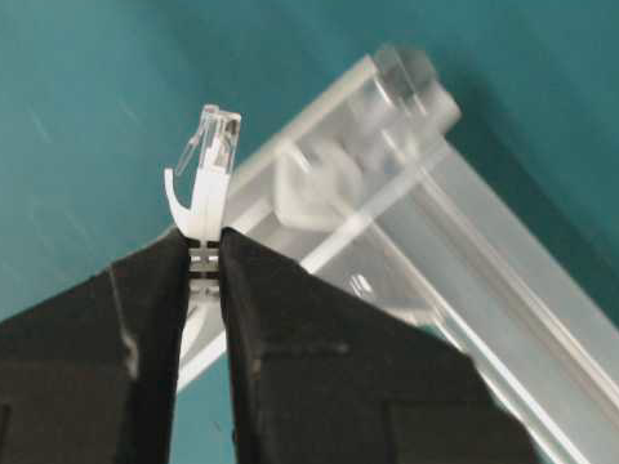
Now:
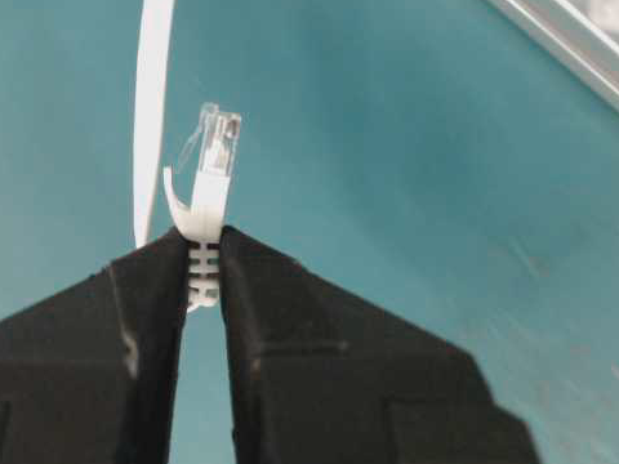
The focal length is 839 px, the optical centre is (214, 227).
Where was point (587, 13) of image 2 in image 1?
out of view
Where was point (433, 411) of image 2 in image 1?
on the gripper
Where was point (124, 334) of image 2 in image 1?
on the gripper
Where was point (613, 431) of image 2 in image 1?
out of view
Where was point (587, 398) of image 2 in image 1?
out of view
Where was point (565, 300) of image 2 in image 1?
out of view
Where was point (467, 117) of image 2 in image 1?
out of view
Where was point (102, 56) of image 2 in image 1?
out of view
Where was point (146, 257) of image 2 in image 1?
on the gripper
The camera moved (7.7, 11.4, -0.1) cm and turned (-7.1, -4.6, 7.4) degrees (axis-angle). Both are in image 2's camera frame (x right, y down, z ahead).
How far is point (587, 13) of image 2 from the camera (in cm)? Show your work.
In image 1: out of view, so can't triangulate
Depth: about 21.9 cm
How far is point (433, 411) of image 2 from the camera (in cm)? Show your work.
In image 1: it moves with the camera, so can't triangulate
Depth: about 7.9 cm
